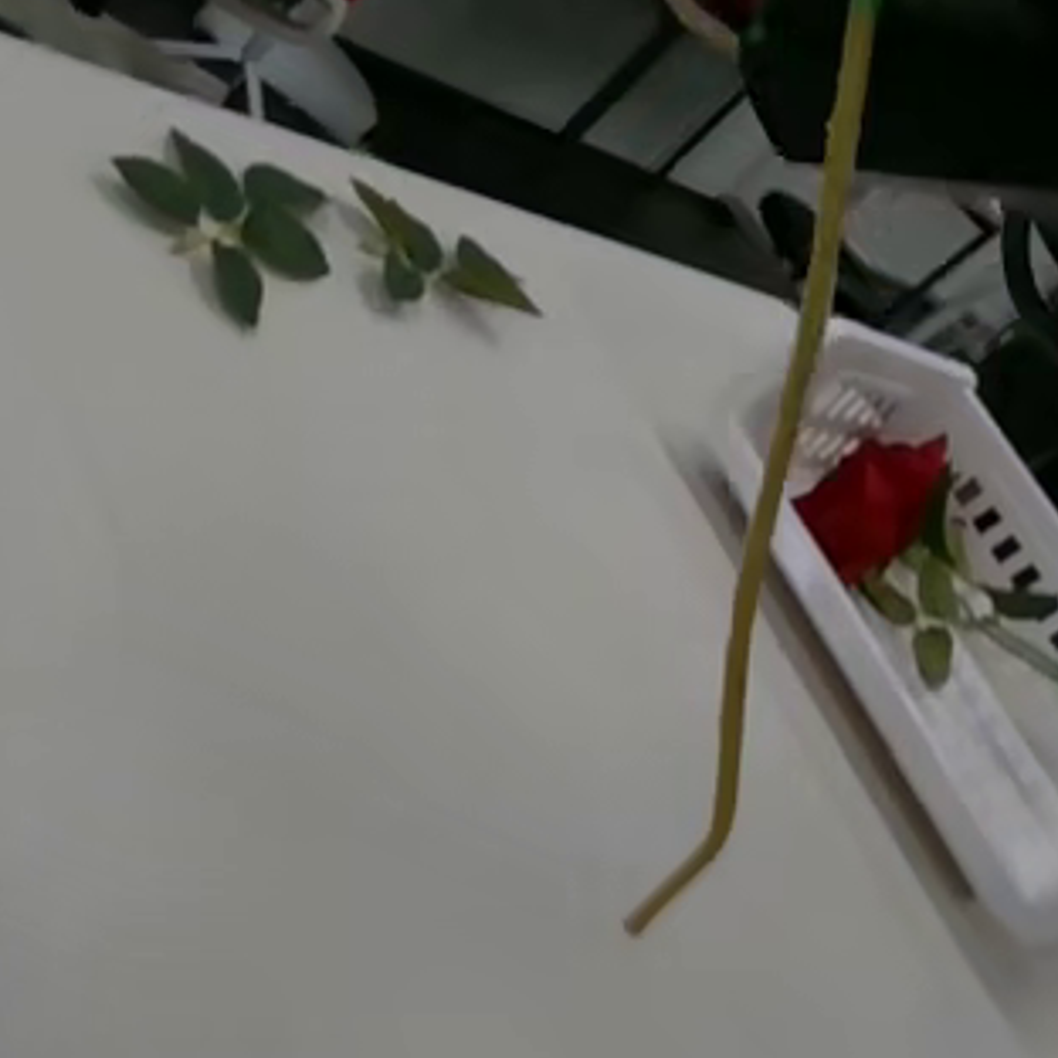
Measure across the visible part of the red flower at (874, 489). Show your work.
Actual span ≈ 6.6 cm
Endpoints: (848, 460), (918, 538)
Span in the image = √((918 - 848)² + (538 - 460)²) = 105 px
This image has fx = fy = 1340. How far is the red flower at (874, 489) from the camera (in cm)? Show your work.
Depth = focal length · actual span / span in the image = 1340 · 6.6 / 105 = 84.2 cm
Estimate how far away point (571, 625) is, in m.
0.62
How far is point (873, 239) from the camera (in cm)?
423.4
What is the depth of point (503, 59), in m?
3.09
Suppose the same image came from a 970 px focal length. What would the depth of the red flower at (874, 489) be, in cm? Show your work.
Depth = focal length · actual span / span in the image = 970 · 6.6 / 105 = 61.0 cm
